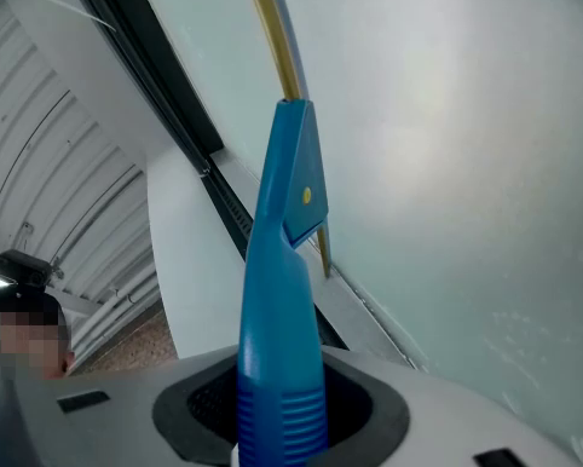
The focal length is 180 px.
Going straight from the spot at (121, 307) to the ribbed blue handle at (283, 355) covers two hundred twenty-two centimetres.
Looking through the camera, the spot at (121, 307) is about one hundred thirty-three centimetres away.
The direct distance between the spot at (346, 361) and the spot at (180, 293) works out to forty-two centimetres.
